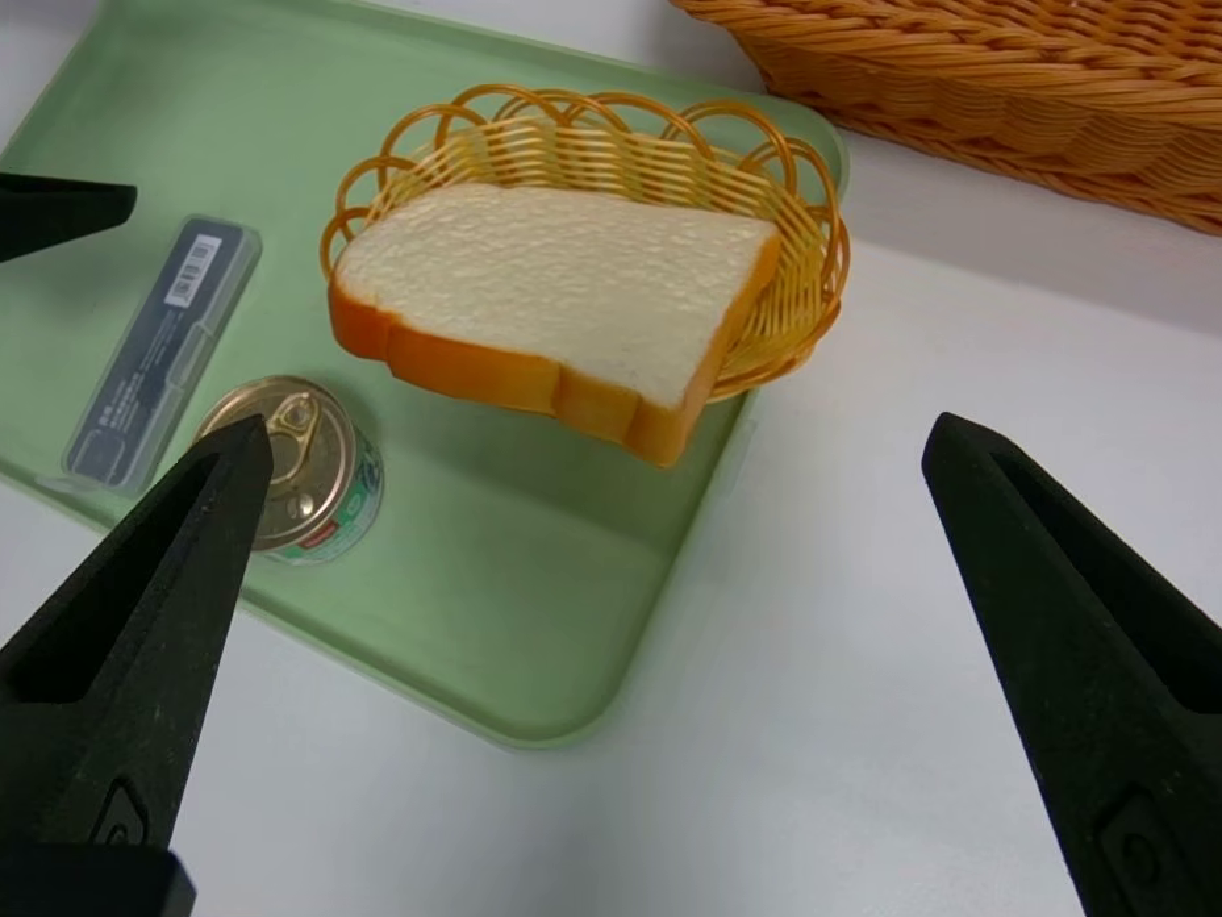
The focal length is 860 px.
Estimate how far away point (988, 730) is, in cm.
26.5
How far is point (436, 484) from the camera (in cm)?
32.8
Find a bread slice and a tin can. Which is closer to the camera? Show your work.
Bread slice: at (546, 300), depth: about 25.9 cm
Tin can: at (330, 475), depth: about 29.9 cm
Depths: 25.9 < 29.9
Closer: bread slice
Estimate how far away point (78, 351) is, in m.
0.383
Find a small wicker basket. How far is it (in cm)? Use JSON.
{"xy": [517, 136], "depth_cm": 31.8}
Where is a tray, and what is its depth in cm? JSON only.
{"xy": [219, 100], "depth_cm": 41.3}
